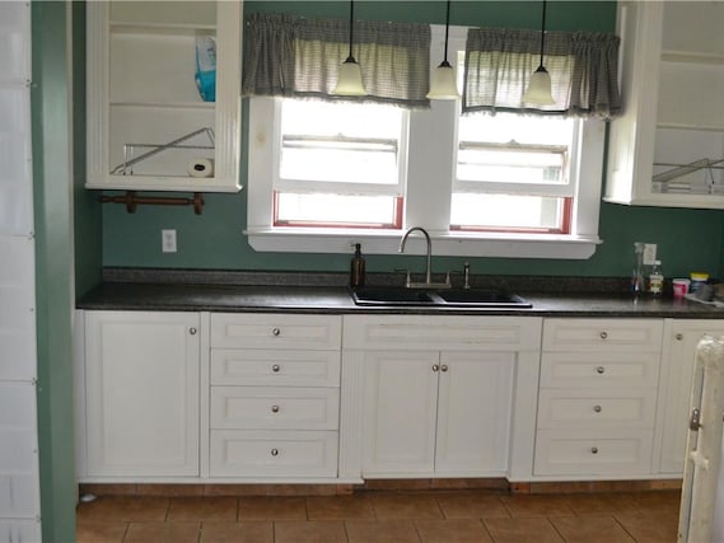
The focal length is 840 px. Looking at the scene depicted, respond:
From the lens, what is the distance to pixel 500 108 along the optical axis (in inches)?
151

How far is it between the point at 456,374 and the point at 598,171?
4.17ft

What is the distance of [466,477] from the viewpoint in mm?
3626

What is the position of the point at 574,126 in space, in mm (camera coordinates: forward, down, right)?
(4017, -697, 1021)

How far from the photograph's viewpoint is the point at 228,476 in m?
3.51

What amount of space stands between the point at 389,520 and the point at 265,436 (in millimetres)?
616

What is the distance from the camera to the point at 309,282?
3.98 m

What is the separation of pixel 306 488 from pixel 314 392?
0.45 m

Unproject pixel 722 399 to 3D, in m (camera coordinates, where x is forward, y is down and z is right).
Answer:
(2.66, 0.41, 1.15)

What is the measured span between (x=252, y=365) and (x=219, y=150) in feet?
3.02

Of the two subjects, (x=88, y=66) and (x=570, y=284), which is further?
(x=570, y=284)

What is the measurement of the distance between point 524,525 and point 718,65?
228 cm

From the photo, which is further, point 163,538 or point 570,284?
point 570,284

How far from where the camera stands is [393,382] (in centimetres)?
352

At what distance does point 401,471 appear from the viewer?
359 centimetres

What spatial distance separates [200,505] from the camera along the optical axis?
11.4ft

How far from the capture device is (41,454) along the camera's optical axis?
2434mm

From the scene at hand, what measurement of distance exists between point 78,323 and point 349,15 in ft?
5.93

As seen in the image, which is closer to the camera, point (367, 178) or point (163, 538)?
point (163, 538)

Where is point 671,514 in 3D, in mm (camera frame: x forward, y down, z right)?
(3522, 1025, 1304)

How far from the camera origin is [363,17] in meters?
3.83
